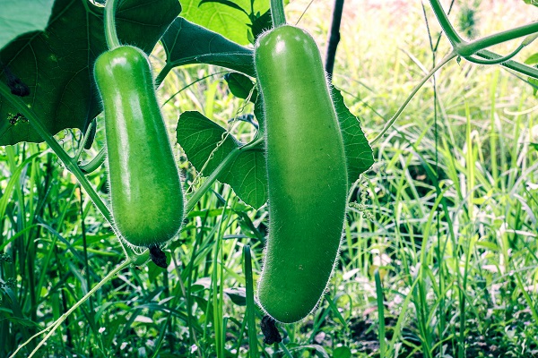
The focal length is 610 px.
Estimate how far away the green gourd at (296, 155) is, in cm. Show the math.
Edges: (294, 26), (298, 322)
Physical size ≈ 33.7 cm
Size in the image = √((298 − 294)² + (322 − 26)²) = 296 px
Distance from the camera = focal length × physical size ÷ size in the image = 610 × 33.7 ÷ 296 = 69.4 cm
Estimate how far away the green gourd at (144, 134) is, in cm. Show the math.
Edges: (117, 46), (157, 245)
Physical size ≈ 21.3 cm
Size in the image = √((157 − 117)² + (245 − 46)²) = 203 px
Distance from the camera = focal length × physical size ÷ size in the image = 610 × 21.3 ÷ 203 = 64.0 cm
